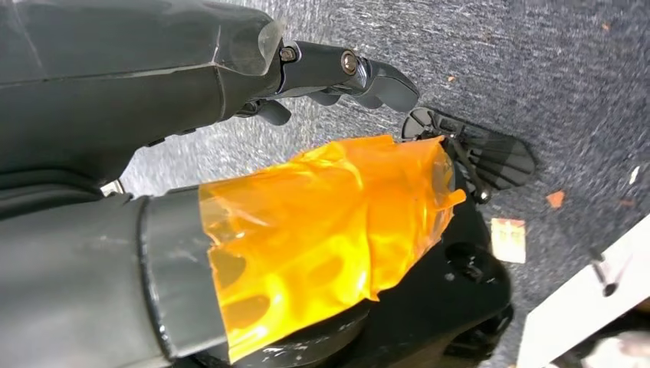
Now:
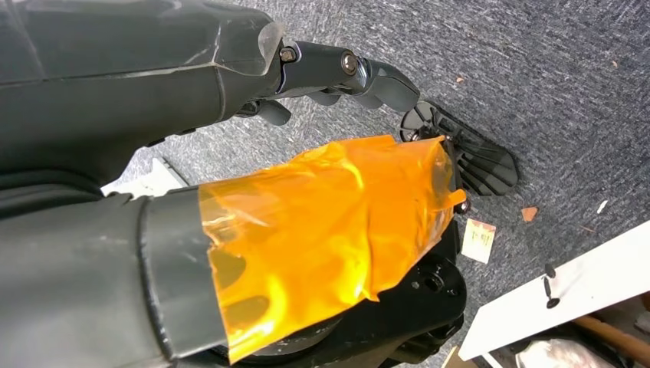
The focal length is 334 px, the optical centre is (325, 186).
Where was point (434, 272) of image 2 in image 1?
[468, 264]
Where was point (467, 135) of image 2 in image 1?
[470, 131]
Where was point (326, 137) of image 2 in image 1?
hidden
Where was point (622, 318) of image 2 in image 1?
out of view
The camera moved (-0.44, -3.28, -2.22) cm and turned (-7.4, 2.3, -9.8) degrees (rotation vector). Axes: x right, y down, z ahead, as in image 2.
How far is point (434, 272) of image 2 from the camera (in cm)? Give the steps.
Same point in image 1: (468, 264)
Lens distortion: small
Without the rotation = (468, 264) rotated by (7.4, -2.3, 9.8) degrees = (438, 240)
Shift in y = 240 - 272 = -32 px
Pixels from centre = 240 - 186 = 54 px
Depth = (focal length * move down - pixels from centre * move ahead) / shift = (334 * (-3.28) - 54 * (-2.22)) / (-32) = (-1095.52 - (-119.88)) / (-32) = -975.64 / (-32) = 30.5 cm
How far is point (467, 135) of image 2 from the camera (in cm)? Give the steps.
Same point in image 1: (470, 131)
Lens distortion: small
Without the rotation = (470, 131) rotated by (7.4, -2.3, 9.8) degrees = (469, 112)
Shift in y = 112 - 135 = -23 px
Pixels from centre = 112 - 186 = -74 px
Depth = (focal length * move down - pixels from centre * move ahead) / shift = (334 * (-3.28) - (-74) * (-2.22)) / (-23) = (-1095.52 - 164.28) / (-23) = -1259.8 / (-23) = 54.8 cm
